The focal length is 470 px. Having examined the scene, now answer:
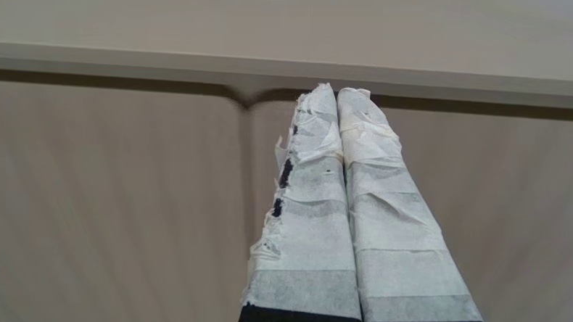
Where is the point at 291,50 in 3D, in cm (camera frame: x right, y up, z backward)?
(0.5, 8.4, -35.4)

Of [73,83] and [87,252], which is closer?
[73,83]

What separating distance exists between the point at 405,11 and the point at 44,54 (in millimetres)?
289

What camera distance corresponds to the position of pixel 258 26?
0.373 m

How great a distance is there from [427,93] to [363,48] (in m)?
0.059

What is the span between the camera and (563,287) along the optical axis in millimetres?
534

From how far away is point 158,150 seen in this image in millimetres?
411

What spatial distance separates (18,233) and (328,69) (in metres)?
0.391

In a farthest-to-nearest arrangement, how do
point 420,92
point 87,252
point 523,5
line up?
point 87,252 → point 523,5 → point 420,92

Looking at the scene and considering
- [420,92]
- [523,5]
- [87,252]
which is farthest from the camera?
[87,252]

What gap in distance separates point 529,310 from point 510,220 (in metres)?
0.193

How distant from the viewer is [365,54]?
1.155 feet

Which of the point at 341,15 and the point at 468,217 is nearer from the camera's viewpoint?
the point at 341,15

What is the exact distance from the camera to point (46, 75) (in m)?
0.364

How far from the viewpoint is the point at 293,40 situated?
362 millimetres

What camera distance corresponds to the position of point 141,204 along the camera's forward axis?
468 mm

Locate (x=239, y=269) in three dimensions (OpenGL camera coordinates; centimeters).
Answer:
(-5.2, -12.2, -54.8)

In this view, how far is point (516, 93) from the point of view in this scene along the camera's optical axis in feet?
1.148

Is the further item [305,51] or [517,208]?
[517,208]

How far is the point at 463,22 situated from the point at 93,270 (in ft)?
1.592

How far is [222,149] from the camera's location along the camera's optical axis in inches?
15.92

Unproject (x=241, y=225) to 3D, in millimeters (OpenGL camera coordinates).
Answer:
(-45, -63, -483)

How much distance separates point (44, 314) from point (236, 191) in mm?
409
